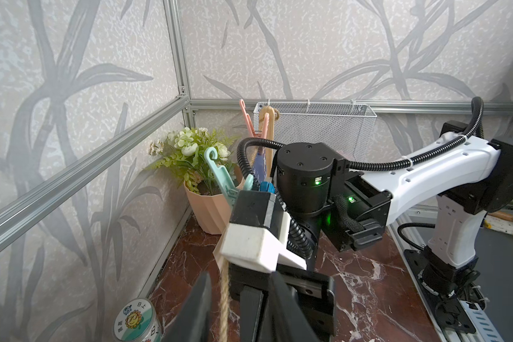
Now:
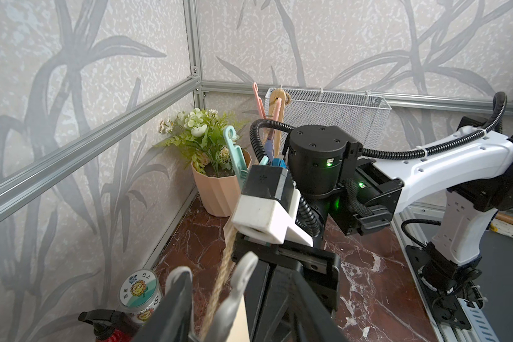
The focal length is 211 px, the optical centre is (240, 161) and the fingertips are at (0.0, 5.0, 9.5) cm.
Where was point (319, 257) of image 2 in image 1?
[313, 281]
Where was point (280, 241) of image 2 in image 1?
[271, 269]
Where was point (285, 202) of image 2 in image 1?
[275, 228]
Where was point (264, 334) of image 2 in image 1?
out of view
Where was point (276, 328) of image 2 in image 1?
out of view
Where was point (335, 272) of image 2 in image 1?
[330, 297]
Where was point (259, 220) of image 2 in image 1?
[249, 251]
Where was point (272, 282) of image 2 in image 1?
[266, 312]
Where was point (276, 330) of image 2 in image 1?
out of view
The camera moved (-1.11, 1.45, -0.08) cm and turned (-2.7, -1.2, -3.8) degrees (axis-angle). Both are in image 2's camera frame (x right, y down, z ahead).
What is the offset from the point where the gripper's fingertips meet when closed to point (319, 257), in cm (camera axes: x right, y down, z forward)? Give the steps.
Same point in image 1: (313, 281)
Lens distortion: small
With the camera's turn undone = (313, 281) rotated by (2.7, 1.2, 3.8) degrees = (308, 274)
Shift in y = 274 - 257 = 17 px
Pixels from centre = 274 - 161 = 113 px
Depth = (focal length * move down - pixels from centre * move ahead) / shift = (211 * 1.45 - 113 * (-0.08)) / 17 = (305.95 - (-9.04)) / 17 = 314.99 / 17 = 18.5 cm
Right of the camera ≈ 7.0 cm
Down from the camera ≈ 7.9 cm
Offset = (right, down, depth) - fingertips = (7.0, 7.9, 18.5) - (0.0, 5.0, 9.5) = (7.0, 2.9, 9.0) cm
Between the fingers? no
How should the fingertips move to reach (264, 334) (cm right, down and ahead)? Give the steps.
Same point in image 1: out of view, so can't triangulate
Depth by eye ≈ 15.7 cm
Right of the camera ≈ 1.8 cm
Down from the camera ≈ 12.1 cm
Offset = (right, down, depth) - fingertips = (1.8, 12.1, 15.7) - (0.0, 5.0, 9.5) = (1.8, 7.1, 6.2) cm
Between the fingers? no
